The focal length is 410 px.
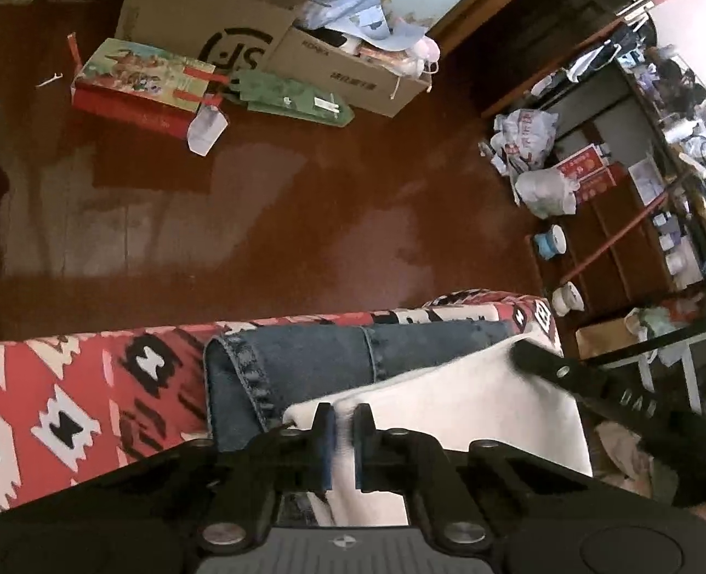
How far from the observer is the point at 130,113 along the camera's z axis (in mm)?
710

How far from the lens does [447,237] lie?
1228mm

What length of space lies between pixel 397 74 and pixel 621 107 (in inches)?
56.08

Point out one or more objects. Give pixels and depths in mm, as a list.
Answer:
- red patterned cover (17,403): 131 mm
- white garment (472,403): 198 mm
- flat red gift box (138,85): 680 mm

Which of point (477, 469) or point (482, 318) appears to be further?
point (482, 318)

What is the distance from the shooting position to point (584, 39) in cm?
126.8

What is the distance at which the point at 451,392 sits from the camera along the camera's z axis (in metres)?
0.192

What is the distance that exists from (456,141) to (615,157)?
803 mm

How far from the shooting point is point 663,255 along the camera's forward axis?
124.0cm

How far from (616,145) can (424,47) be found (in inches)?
46.63

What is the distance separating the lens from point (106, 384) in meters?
0.160

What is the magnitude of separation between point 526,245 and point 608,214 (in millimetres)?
381

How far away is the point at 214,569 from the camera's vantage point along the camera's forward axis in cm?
4.7

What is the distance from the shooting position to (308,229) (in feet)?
3.009

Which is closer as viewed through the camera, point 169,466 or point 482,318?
point 169,466

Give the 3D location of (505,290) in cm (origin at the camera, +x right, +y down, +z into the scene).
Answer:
(52.5, 0.7, 134.0)

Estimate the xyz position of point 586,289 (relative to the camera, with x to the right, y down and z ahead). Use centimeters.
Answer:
(95.3, -0.5, 147.7)

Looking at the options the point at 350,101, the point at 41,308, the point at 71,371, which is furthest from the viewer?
the point at 350,101
